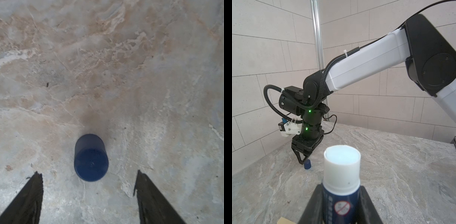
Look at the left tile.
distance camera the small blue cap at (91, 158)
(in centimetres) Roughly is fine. Roughly 11 centimetres.
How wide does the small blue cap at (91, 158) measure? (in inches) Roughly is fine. My estimate is 1 inch.
